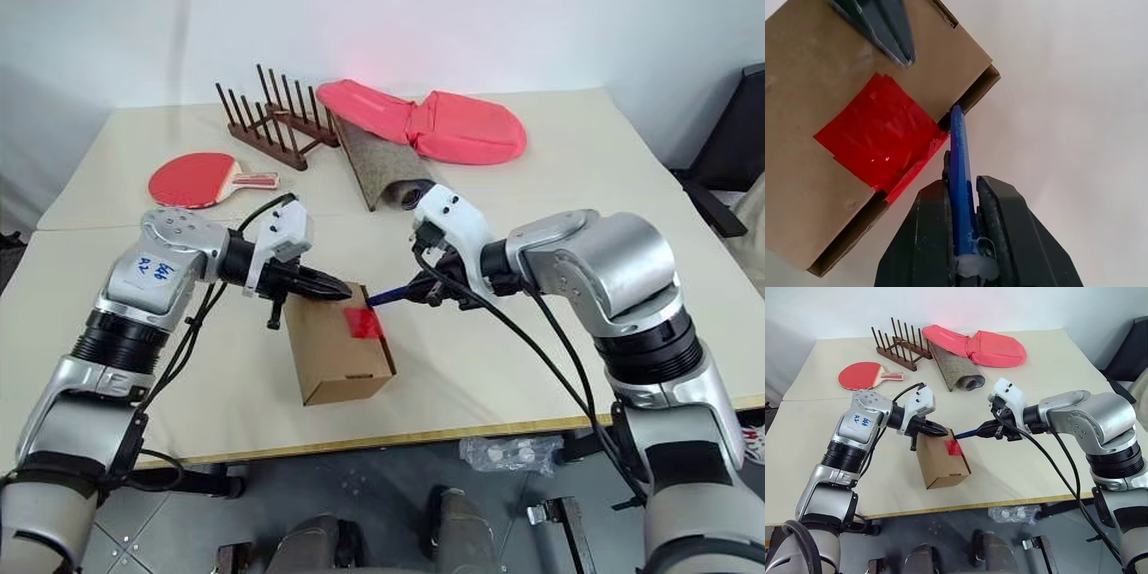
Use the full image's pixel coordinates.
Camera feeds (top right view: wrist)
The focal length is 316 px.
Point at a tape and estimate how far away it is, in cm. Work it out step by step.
Location: (877, 131)
Edge pixels: (849, 104), (918, 172)
Size in the image = sqrt((918 - 849)^2 + (172 - 104)^2) = 97 px
Actual size ≈ 3.8 cm
Distance = focal length * actual size / size in the image = 316 * 3.8 / 97 = 12.4 cm
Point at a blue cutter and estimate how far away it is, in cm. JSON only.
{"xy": [961, 171], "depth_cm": 8.6}
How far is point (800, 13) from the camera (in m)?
0.12
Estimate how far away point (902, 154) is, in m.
0.13
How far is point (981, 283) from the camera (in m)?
0.06
